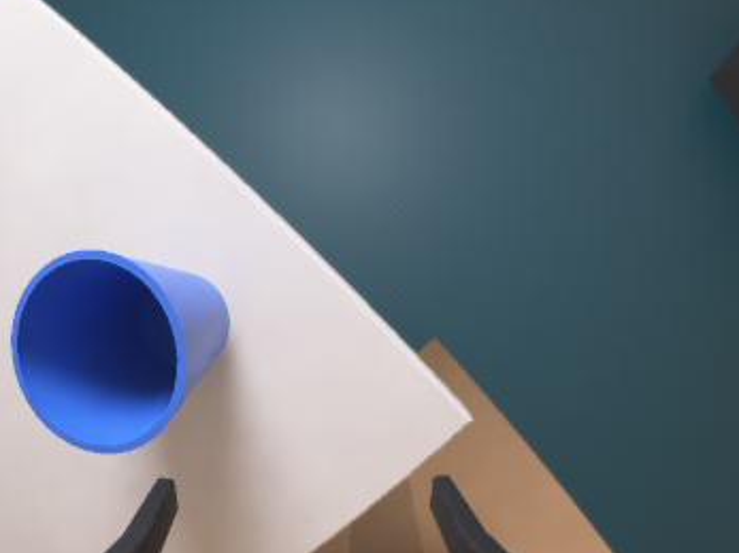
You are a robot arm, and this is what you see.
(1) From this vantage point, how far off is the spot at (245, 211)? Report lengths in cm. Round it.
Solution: 23
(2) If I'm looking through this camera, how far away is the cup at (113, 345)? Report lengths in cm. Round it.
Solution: 20
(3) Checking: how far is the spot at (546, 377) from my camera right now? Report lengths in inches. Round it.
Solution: 41
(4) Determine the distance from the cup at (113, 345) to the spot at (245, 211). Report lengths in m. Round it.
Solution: 0.09
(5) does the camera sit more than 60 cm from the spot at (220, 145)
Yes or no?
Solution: Yes
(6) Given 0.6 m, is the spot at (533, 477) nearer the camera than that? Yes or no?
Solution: Yes
